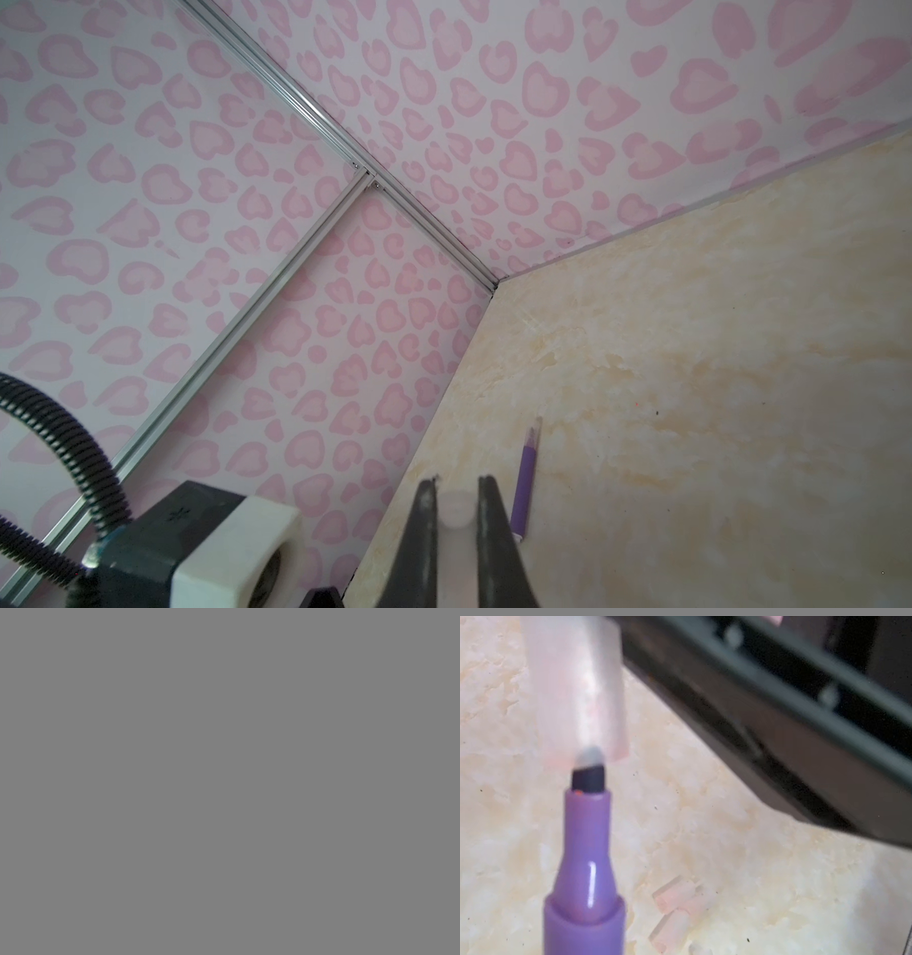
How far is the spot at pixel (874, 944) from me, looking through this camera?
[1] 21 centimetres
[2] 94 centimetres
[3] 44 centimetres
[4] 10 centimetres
[3] 44 centimetres
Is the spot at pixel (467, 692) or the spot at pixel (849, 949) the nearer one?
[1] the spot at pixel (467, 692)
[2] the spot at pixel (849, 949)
[1] the spot at pixel (467, 692)
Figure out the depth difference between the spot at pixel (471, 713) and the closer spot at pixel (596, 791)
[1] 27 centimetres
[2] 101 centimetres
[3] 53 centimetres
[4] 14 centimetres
[1] 27 centimetres
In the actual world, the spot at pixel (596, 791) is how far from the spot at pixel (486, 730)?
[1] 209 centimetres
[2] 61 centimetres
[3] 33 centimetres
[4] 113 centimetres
[3] 33 centimetres
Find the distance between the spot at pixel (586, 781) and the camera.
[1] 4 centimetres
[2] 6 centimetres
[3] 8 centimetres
[2] 6 centimetres
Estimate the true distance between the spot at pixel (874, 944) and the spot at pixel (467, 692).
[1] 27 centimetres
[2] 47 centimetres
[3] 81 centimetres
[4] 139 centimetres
[2] 47 centimetres
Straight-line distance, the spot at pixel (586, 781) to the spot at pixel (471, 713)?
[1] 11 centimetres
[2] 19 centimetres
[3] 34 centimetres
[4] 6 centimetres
[3] 34 centimetres
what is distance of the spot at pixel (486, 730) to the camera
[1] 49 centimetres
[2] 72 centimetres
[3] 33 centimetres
[3] 33 centimetres
